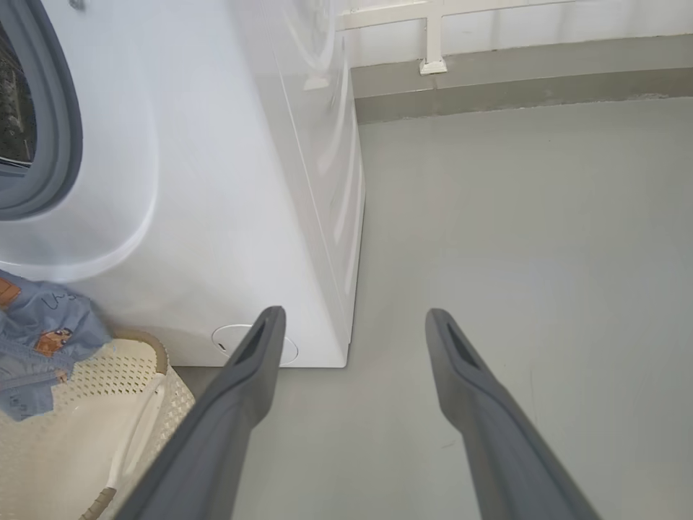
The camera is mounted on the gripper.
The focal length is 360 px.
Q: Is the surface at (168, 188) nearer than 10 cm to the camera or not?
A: no
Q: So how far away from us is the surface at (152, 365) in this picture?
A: 43.3 cm
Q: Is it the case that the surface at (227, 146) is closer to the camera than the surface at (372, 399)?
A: yes
